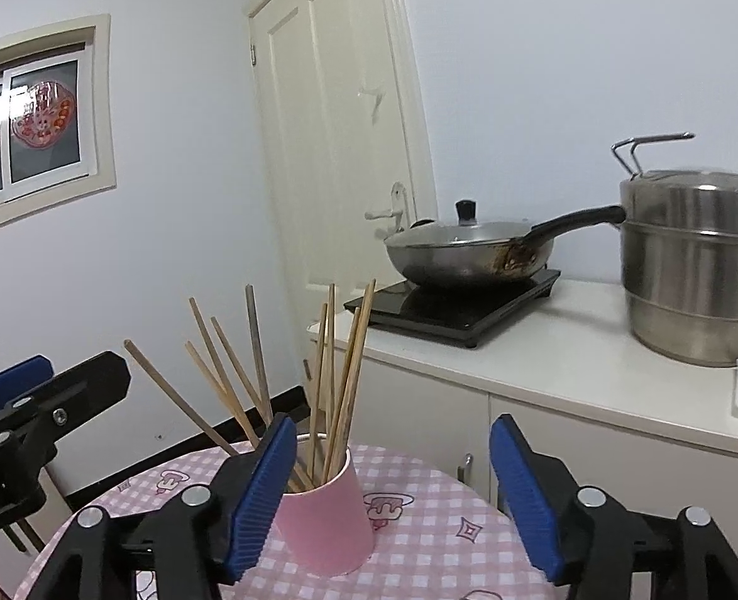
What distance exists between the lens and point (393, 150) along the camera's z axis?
0.903 m

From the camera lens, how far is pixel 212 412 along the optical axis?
144.0 cm

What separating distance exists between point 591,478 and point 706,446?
124 mm

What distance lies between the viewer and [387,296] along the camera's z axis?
2.002 ft

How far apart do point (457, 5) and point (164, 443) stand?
1.682 meters

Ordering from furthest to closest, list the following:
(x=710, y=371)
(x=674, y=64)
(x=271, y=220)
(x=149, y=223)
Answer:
(x=271, y=220)
(x=149, y=223)
(x=674, y=64)
(x=710, y=371)

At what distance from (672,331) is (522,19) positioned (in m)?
0.604

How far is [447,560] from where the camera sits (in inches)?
9.12

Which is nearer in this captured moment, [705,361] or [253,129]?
[705,361]

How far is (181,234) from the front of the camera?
1264mm

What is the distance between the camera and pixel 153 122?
1.127 metres

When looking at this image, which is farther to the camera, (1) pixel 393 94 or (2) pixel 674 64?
(1) pixel 393 94

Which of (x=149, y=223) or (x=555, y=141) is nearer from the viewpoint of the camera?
(x=555, y=141)

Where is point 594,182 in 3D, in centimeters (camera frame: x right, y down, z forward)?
(38.8, -21.2, 57.5)

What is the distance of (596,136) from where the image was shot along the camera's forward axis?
0.543 metres

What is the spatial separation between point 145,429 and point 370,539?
4.467 feet

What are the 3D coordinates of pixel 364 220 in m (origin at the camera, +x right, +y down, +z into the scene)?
(-0.012, -0.217, 1.054)

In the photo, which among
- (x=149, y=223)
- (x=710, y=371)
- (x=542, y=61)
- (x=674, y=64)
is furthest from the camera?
(x=149, y=223)

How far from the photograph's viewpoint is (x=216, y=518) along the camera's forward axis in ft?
0.221

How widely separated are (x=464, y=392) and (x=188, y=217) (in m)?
1.208

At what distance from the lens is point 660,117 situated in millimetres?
446

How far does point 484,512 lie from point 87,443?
145.1 cm

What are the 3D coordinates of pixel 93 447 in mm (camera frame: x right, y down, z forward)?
(-1042, 524, 1111)
